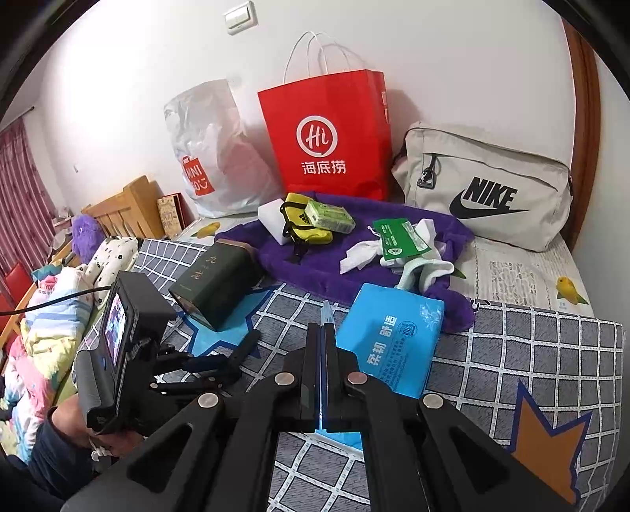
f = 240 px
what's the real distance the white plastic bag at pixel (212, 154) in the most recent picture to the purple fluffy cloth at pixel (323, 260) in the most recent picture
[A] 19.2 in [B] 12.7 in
[B] 12.7 in
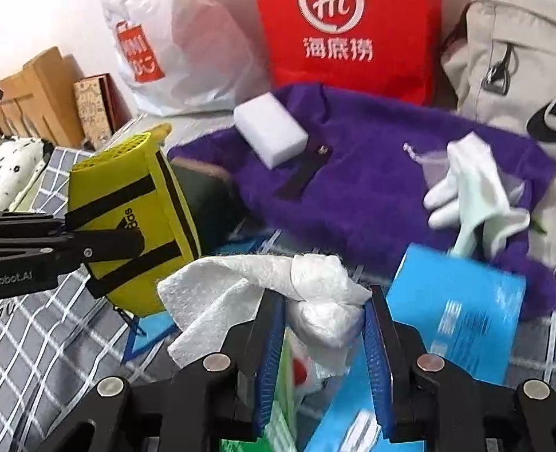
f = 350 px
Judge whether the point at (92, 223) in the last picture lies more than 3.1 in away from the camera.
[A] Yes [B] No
[A] Yes
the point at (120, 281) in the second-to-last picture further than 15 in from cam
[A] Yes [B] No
[B] No
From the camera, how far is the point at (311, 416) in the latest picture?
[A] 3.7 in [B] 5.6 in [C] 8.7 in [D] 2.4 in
[C] 8.7 in
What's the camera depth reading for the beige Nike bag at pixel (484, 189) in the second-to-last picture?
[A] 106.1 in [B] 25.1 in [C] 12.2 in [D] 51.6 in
[C] 12.2 in
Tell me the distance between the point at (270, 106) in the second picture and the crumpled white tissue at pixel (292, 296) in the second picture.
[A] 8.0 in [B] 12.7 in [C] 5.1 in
[B] 12.7 in
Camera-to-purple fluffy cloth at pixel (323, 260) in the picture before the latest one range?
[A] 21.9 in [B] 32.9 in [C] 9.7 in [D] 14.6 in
[D] 14.6 in
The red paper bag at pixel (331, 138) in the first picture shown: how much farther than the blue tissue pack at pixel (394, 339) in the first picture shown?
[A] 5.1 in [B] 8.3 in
[B] 8.3 in
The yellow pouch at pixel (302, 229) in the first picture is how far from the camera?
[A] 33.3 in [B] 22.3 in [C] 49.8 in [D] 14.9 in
[D] 14.9 in
